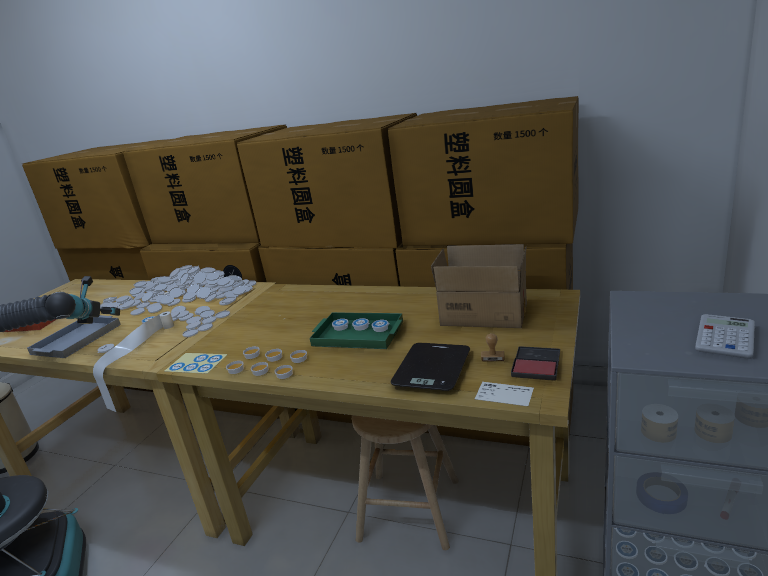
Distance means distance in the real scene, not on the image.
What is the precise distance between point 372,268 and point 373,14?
3.475ft

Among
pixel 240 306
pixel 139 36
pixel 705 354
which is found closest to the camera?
pixel 705 354

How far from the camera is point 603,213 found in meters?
2.18

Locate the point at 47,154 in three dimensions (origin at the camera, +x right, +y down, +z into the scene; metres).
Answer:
(-2.025, -0.803, 3.172)

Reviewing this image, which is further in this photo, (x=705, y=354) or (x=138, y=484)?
(x=138, y=484)

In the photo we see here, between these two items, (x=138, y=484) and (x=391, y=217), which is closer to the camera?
(x=391, y=217)

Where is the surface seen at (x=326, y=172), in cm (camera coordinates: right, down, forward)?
(-21.6, -43.4, 198.3)

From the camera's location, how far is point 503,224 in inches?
72.76

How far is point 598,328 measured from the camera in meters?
2.39

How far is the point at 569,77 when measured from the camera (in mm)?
2021

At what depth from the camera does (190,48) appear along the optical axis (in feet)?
8.35

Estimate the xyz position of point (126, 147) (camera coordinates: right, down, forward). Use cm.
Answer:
(-124.3, -67.8, 254.5)

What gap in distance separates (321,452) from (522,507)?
888mm

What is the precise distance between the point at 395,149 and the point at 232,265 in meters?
0.90

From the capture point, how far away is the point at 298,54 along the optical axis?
2365 millimetres

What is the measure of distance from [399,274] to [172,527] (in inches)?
51.83

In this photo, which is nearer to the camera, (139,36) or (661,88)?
(661,88)

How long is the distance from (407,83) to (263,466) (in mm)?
1672

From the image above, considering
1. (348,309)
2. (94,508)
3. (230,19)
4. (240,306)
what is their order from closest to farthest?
(348,309) < (240,306) < (94,508) < (230,19)

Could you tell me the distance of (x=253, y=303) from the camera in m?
2.04

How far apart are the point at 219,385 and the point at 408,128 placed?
3.452 ft

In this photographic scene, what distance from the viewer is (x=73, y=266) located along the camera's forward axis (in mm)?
2792

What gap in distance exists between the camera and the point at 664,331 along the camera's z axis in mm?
1193
